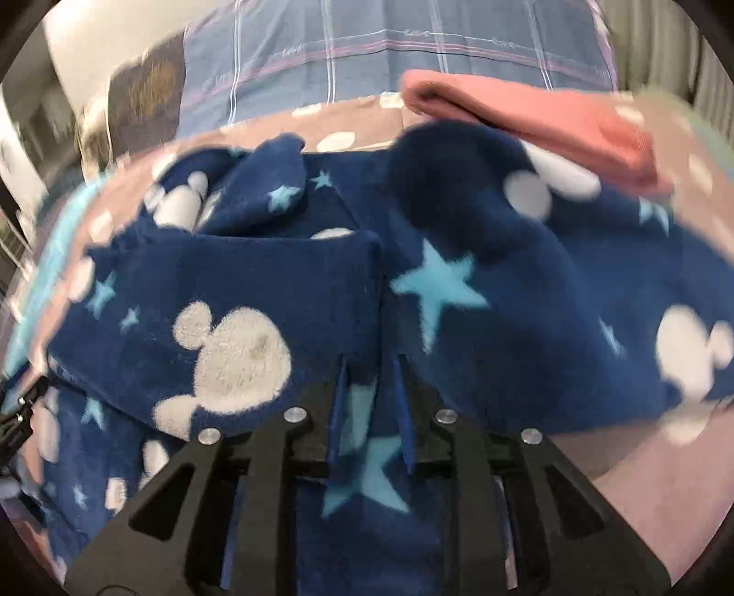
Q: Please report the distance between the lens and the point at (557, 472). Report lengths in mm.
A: 49 mm.
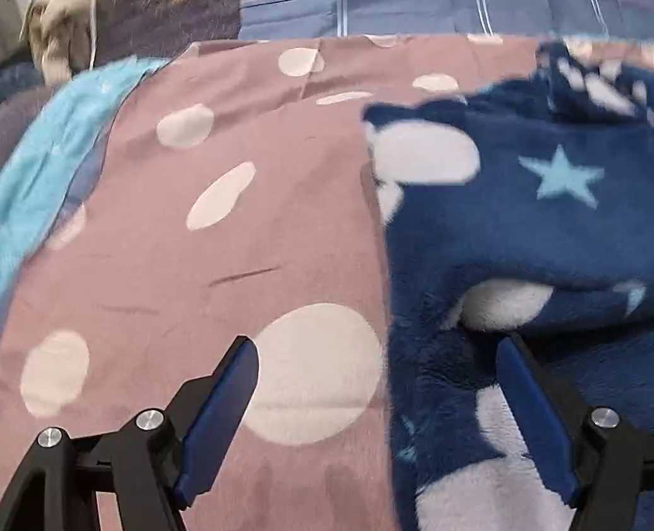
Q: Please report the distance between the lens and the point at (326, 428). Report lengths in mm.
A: 171 mm.
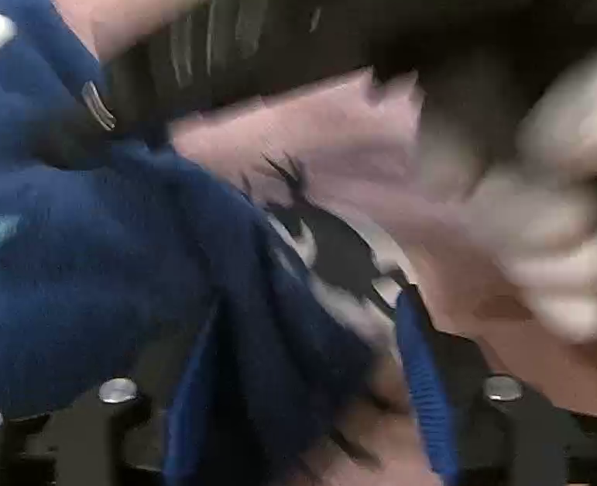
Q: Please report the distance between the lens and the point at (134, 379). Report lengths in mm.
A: 87 mm.
